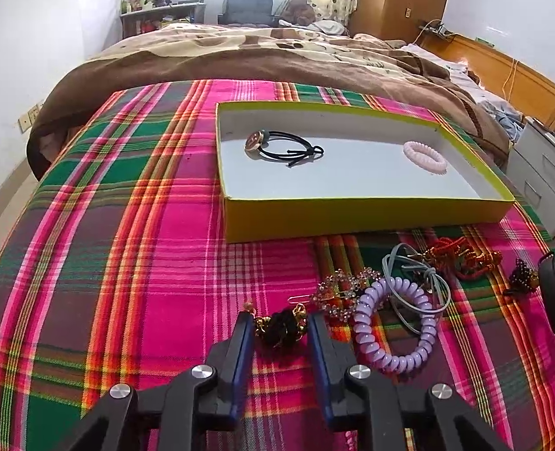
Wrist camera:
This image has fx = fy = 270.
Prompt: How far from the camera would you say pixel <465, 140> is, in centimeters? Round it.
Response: 37

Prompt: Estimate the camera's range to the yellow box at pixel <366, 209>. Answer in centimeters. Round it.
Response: 16

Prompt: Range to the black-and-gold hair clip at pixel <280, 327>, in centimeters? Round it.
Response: 12

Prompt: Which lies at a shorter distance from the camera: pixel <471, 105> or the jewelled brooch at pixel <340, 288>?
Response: jewelled brooch at pixel <340, 288>

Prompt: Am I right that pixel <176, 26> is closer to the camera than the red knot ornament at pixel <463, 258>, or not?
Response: No

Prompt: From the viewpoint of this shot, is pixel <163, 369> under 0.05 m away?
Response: No

